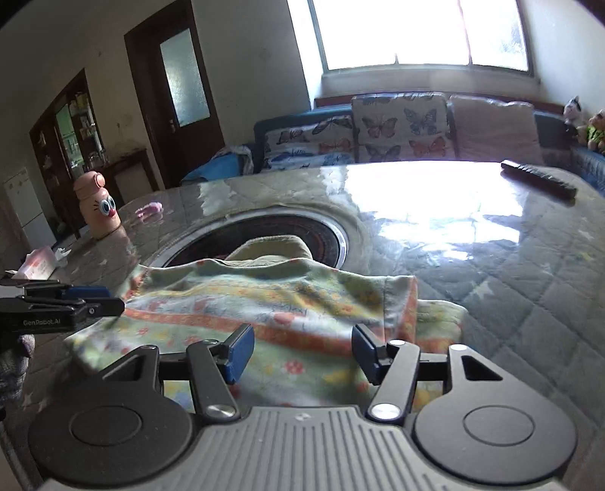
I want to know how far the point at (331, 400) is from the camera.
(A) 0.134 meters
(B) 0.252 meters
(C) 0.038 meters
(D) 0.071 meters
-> A
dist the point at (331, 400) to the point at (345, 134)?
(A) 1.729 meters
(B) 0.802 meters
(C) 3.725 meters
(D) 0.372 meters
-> A
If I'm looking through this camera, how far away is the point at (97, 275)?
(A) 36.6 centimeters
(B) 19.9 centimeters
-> A
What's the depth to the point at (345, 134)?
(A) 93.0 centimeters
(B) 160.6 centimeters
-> B
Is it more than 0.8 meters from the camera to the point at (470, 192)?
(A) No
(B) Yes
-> A
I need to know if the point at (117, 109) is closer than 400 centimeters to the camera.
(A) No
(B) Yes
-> B
